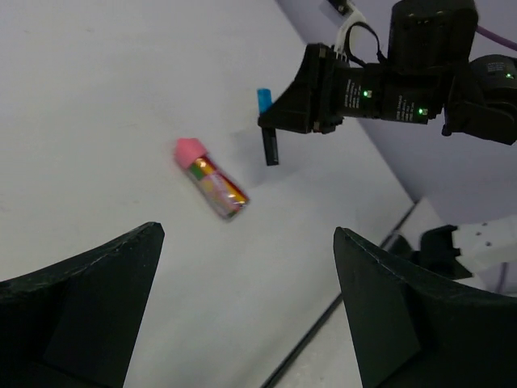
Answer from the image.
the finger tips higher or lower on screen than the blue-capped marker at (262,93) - lower
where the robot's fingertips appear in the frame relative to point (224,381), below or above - above
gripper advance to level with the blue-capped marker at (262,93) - 30.4 centimeters
